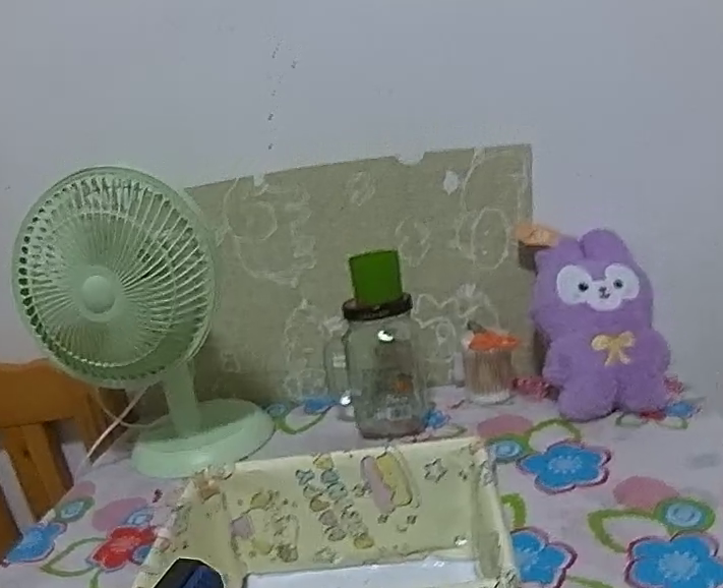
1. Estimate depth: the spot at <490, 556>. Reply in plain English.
Seen from the camera, the spot at <490, 556> lies at a depth of 30.1cm.
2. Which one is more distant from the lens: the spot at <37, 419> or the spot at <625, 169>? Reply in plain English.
Depth comparison of the spot at <37, 419> and the spot at <625, 169>: the farther is the spot at <37, 419>.
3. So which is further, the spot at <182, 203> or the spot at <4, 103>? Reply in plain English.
Of the spot at <182, 203> and the spot at <4, 103>, the one sitting further away is the spot at <4, 103>.
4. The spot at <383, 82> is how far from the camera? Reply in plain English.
The spot at <383, 82> lies at roughly 70.0cm from the camera.
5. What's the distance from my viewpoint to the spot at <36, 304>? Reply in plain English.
The spot at <36, 304> lies at roughly 56.1cm from the camera.
